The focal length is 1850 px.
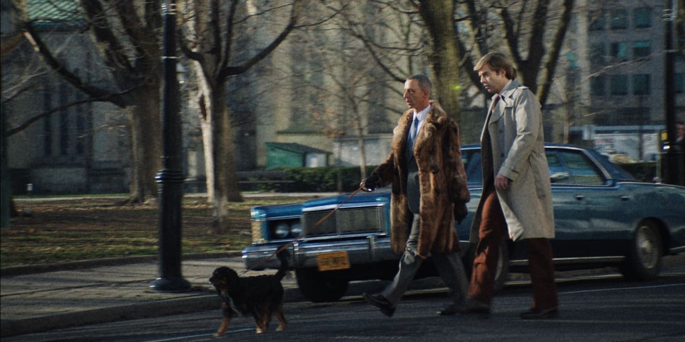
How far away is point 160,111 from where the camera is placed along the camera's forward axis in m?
50.3

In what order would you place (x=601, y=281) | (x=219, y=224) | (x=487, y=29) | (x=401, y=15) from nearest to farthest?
(x=601, y=281), (x=219, y=224), (x=487, y=29), (x=401, y=15)

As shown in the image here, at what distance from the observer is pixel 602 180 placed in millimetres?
20141

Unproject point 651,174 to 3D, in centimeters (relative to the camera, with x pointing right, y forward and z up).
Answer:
(1267, 7581, -13)

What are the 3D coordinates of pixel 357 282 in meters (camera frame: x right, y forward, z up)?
(0.18, 21.42, -1.29)

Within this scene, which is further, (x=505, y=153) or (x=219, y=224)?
(x=219, y=224)

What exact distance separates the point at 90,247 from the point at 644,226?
13.2 meters

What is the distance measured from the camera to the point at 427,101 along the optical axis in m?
14.5

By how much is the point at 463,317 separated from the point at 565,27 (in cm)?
2901

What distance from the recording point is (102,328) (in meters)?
16.1

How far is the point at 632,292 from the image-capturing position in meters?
17.7

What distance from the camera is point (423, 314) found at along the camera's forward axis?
15406 mm

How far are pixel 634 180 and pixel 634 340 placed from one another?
8.72 m

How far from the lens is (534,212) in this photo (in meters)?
13.6

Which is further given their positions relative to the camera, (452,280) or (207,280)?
(207,280)

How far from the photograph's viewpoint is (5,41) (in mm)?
35281

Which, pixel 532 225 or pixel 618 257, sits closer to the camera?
pixel 532 225

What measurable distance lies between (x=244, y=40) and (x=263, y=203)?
17.5 ft

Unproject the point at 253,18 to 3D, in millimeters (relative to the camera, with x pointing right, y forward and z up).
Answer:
(-3345, 69375, 5728)

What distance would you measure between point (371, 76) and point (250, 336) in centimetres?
6400

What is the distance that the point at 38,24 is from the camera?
7137 centimetres

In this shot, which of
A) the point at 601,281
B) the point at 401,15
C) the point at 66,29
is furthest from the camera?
the point at 401,15

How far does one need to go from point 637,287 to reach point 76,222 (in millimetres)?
24421
